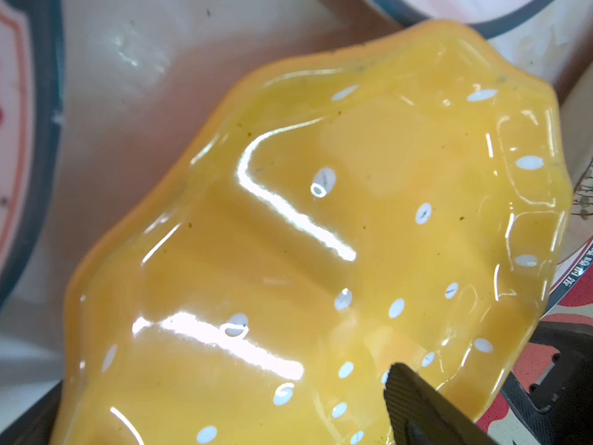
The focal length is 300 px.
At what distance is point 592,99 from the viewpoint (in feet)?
0.574

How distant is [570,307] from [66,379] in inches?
32.41

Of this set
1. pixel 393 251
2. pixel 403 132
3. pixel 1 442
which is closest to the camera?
pixel 1 442

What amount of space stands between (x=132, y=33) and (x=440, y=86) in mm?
83

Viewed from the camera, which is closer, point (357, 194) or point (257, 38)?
point (257, 38)

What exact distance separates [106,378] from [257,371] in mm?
49

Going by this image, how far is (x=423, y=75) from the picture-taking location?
87 millimetres

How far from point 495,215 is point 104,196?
0.481 feet

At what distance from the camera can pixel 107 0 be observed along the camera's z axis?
52 mm

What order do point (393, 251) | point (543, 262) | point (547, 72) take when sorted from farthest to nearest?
point (547, 72), point (543, 262), point (393, 251)

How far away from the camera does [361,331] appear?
0.423 feet

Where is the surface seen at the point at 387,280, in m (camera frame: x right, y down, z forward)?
(0.034, 0.021, 0.128)

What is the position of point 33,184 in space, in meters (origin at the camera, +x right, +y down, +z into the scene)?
(-0.048, -0.006, 0.046)

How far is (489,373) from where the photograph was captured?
0.169 meters

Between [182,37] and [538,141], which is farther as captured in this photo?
[538,141]

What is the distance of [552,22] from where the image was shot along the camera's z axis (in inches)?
6.13

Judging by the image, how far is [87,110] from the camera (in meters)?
0.058

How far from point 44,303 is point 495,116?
146 mm

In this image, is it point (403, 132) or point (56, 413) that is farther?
point (403, 132)

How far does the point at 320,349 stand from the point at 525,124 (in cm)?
9.9

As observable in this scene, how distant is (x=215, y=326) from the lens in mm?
91

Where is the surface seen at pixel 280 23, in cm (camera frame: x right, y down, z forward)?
(-0.4, -4.8, 7.6)

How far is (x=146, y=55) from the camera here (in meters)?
0.060
